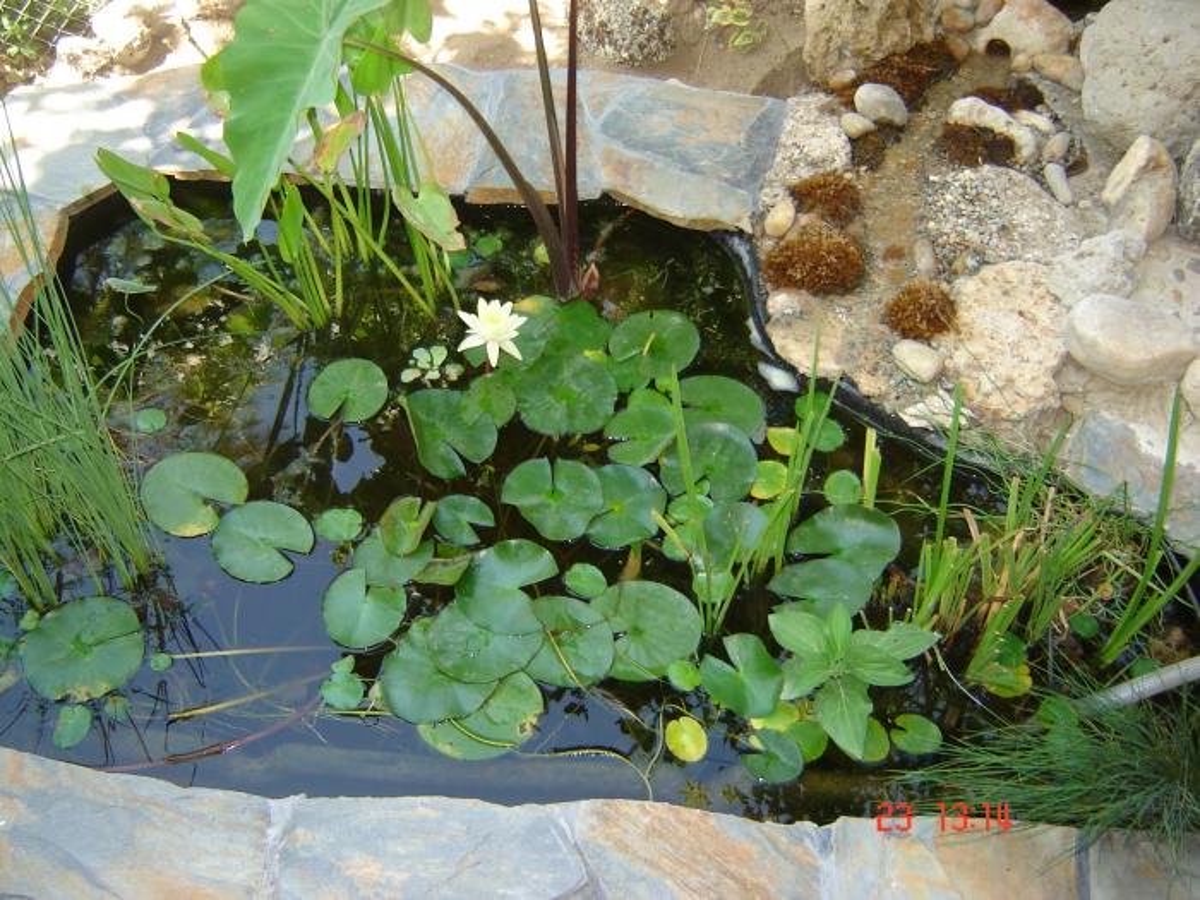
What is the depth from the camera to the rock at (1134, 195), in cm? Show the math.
Edge pixels: (1146, 135), (1146, 242)
Actual size across the view ≈ 25.9 cm
Size in pixels = 242 − 135 = 107 px
Focal length ≈ 1030 px
Distance from the camera = focal length × actual size / size in pixels = 1030 × 25.9 / 107 = 249.3 cm
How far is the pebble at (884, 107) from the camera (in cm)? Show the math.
Edge pixels: (853, 106), (906, 106)
Actual size across the view ≈ 14.5 cm
Size in pixels = 906 − 853 = 53 px
Distance from the camera = focal length × actual size / size in pixels = 1030 × 14.5 / 53 = 281.8 cm
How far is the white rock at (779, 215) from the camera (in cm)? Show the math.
Edge pixels: (791, 198), (768, 237)
Actual size across the view ≈ 11.9 cm
Size in pixels = √((791 − 768)² + (237 − 198)²) = 45 px
Distance from the camera = focal length × actual size / size in pixels = 1030 × 11.9 / 45 = 272.4 cm
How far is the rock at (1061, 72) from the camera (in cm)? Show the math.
Edge pixels: (1032, 59), (1083, 76)
Actual size across the view ≈ 15.1 cm
Size in pixels = √((1083 − 1032)² + (76 − 59)²) = 54 px
Distance from the camera = focal length × actual size / size in pixels = 1030 × 15.1 / 54 = 288.0 cm
